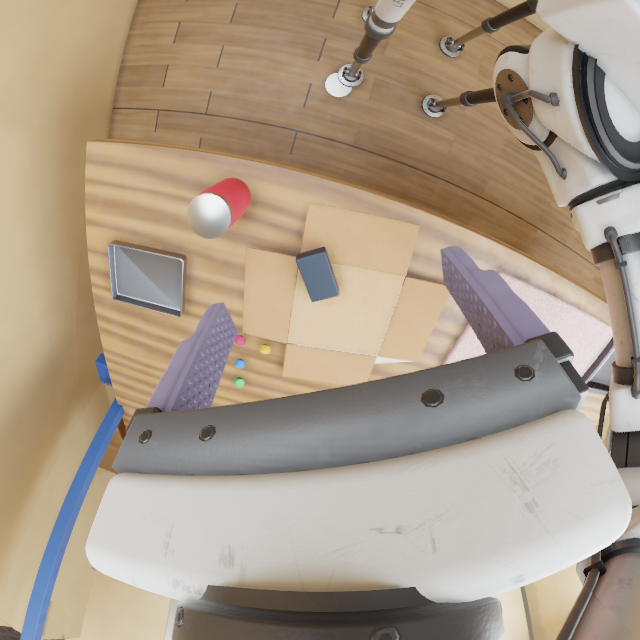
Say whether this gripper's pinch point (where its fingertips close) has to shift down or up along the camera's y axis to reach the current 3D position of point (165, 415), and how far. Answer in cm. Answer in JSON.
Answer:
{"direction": "down", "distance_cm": 4.0}

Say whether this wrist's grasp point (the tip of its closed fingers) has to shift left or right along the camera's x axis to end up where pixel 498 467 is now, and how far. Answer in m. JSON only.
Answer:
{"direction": "right", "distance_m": 0.023}

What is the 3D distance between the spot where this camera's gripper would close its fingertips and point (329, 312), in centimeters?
46.0

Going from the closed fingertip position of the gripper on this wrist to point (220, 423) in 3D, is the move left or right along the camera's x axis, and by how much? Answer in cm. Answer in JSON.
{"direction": "left", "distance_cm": 2.9}

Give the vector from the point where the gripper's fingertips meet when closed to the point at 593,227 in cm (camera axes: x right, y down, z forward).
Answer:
(21.6, -6.1, 2.3)

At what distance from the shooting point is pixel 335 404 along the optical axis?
63 mm

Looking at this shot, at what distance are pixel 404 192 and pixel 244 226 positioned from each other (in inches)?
34.61

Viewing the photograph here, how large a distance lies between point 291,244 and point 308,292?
0.303 feet

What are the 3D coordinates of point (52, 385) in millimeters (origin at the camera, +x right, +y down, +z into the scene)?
(-1218, 298, 1021)

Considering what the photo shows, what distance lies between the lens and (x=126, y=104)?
91.7 cm

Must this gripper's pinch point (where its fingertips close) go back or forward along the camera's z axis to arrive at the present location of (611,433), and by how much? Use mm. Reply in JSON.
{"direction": "forward", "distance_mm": 30}

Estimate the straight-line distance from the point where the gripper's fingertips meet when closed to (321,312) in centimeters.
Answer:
46.0

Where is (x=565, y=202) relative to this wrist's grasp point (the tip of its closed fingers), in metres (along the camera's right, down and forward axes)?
(0.219, -0.094, 0.056)

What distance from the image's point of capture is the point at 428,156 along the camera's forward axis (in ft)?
3.526

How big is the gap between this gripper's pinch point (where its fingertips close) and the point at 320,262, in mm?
377

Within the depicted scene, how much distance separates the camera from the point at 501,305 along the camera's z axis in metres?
0.091

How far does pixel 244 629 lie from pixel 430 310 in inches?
24.61

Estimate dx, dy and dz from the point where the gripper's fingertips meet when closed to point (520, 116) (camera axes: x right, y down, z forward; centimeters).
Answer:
(17.6, -17.1, 4.6)

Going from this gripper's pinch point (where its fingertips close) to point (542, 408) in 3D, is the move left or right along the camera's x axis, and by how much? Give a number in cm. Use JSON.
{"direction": "right", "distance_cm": 3.5}

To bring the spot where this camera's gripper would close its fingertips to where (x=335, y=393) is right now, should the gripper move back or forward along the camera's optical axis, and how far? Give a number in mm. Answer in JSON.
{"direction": "back", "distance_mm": 86}
